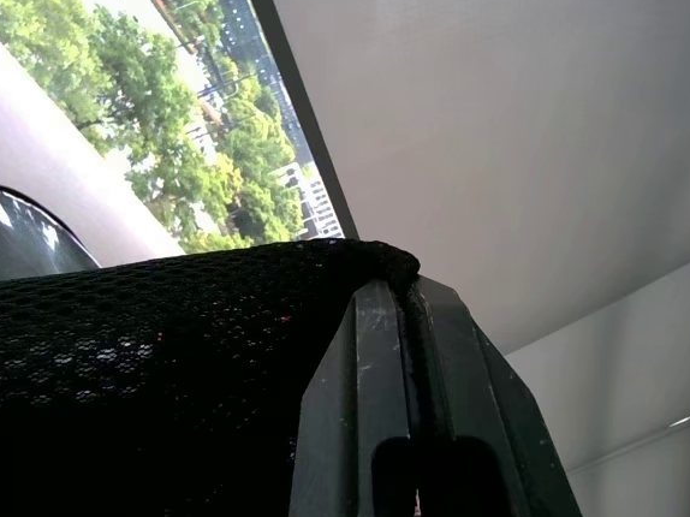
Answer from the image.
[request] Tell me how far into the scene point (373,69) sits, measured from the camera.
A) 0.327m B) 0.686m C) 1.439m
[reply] B
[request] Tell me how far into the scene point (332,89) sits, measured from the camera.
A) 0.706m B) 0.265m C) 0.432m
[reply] A
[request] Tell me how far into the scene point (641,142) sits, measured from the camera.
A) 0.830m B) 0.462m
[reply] A
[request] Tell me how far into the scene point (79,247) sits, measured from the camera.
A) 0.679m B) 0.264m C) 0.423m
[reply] C
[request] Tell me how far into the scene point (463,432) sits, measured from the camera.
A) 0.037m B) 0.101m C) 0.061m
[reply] C
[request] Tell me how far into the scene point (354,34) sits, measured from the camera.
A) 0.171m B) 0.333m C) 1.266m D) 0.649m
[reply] D
